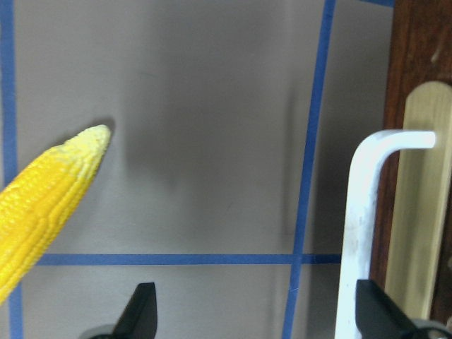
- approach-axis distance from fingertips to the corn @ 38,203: 6.2 cm
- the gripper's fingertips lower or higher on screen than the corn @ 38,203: lower
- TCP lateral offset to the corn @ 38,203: left 14.0 cm
